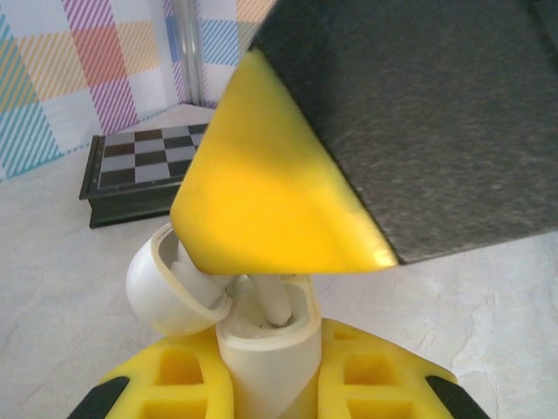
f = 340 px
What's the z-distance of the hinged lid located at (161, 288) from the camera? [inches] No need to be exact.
The camera is 2in from the hinged lid located at (161, 288).
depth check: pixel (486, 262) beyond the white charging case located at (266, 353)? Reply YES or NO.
YES
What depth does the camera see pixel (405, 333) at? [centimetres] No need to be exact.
The camera is 28cm from pixel (405, 333).
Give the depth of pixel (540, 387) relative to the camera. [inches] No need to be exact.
10in or so.
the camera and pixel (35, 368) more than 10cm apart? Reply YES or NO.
YES
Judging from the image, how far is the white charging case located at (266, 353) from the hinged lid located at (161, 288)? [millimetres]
approx 22mm
